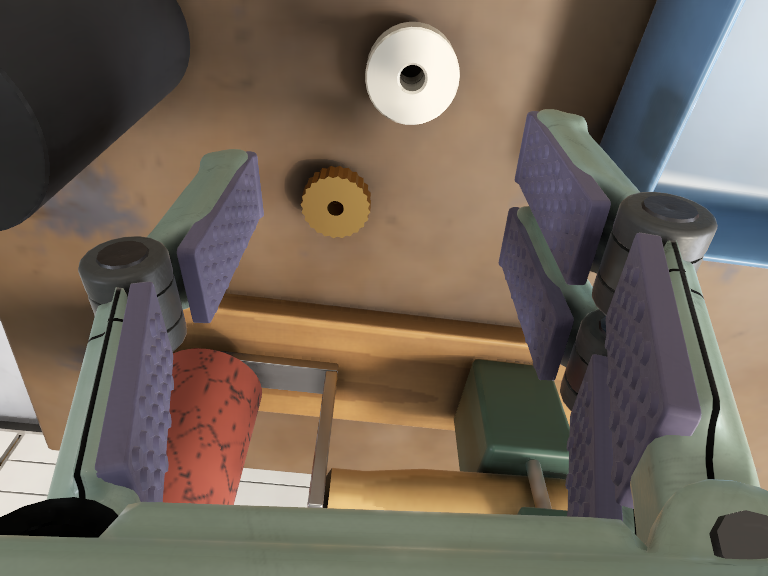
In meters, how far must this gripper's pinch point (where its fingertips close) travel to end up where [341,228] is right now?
0.09

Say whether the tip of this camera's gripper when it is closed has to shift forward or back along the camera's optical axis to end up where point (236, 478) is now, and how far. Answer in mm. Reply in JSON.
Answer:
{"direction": "forward", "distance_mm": 84}

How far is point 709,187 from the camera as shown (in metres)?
0.22

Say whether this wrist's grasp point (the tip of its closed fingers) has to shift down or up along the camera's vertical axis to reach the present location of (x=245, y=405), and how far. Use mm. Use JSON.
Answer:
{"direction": "down", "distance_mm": 69}

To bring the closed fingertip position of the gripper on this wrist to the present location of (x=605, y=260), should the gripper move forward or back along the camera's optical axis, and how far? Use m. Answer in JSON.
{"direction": "back", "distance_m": 0.036}

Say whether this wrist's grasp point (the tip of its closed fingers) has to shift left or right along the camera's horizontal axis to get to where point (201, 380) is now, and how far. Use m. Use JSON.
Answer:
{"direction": "left", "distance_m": 0.077}

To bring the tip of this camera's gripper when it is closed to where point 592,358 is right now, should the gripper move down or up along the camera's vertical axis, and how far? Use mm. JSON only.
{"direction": "down", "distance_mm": 30}

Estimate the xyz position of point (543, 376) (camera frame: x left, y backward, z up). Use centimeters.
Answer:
(-3.5, -11.6, -1.9)

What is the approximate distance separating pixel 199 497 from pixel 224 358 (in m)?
0.07

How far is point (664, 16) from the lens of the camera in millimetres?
172

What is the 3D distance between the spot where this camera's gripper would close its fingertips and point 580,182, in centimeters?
4.8

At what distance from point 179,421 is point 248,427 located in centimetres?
3.3

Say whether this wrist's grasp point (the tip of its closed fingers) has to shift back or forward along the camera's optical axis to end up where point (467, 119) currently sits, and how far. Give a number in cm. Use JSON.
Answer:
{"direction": "forward", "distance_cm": 7.8}

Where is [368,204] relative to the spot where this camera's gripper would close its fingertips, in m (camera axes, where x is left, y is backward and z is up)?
(0.007, -0.084, 0.016)

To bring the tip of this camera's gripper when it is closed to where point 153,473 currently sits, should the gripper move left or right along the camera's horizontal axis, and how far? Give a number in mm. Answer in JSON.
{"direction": "left", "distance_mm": 32}

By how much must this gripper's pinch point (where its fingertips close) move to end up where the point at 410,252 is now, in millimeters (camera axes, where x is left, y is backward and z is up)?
(-12, -115, -1)

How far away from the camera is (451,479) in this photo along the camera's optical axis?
0.715 ft

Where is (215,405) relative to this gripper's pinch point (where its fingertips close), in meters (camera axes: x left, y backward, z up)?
(0.070, -0.090, -0.066)

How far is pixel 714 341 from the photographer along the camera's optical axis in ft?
0.23

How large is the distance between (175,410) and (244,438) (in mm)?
32
